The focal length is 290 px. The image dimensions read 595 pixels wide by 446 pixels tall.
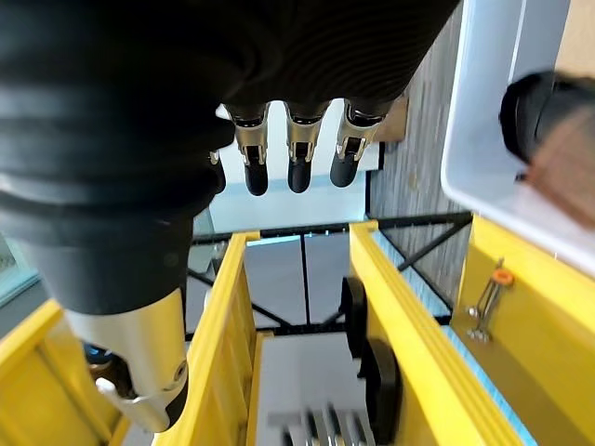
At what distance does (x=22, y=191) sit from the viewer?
0.196ft

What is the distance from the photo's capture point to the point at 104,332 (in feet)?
0.27

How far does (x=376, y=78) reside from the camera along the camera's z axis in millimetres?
87

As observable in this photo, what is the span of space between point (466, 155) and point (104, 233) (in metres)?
0.52

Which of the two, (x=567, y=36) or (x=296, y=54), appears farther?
(x=567, y=36)

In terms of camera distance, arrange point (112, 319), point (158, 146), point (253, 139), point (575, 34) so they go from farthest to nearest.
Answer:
point (575, 34) > point (253, 139) > point (112, 319) > point (158, 146)

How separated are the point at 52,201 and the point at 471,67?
0.52 m

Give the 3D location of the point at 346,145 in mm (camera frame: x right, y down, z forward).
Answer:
(33, -50, 156)

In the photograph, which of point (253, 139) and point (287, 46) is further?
point (253, 139)

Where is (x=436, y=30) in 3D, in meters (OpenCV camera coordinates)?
(0.040, -0.055, 0.076)

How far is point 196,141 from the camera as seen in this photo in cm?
6.4

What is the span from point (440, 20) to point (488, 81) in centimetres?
44.5

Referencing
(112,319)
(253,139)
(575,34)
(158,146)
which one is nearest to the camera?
(158,146)

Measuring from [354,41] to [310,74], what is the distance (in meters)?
0.01

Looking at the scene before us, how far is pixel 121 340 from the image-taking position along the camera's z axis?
85 millimetres

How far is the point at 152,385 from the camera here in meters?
0.10

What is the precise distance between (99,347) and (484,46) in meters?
0.53

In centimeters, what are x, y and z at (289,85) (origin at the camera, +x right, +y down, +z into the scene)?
(0.2, -4.5, 8.6)

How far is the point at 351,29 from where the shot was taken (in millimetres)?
69

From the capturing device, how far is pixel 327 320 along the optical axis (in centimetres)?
101.6

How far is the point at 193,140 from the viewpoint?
0.06m

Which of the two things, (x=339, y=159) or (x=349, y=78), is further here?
(x=339, y=159)

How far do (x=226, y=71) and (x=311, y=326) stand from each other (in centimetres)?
101.7
